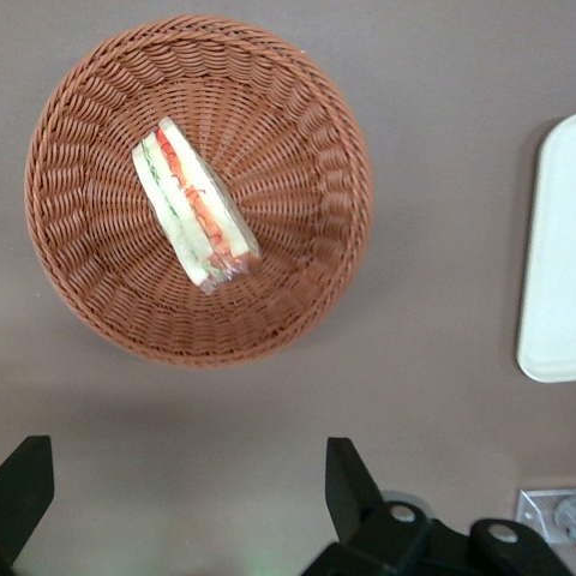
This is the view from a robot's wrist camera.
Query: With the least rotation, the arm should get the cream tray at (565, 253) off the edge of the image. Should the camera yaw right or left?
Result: left
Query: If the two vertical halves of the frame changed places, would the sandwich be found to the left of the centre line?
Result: no
